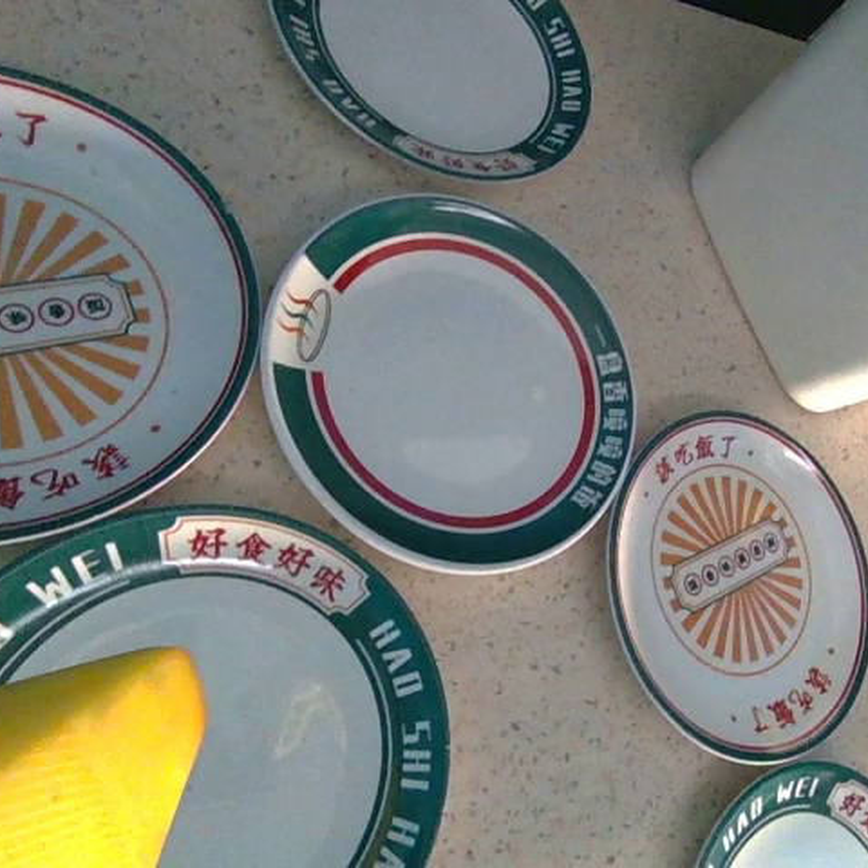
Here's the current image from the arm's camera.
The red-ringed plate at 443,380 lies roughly 25 cm from the fingertips.
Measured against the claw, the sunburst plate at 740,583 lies right.
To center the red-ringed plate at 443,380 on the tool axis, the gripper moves 5 cm left and 6 cm down.
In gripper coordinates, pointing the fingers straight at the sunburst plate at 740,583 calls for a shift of 11 cm right and 17 cm down.
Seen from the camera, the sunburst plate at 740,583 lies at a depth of 38 cm.
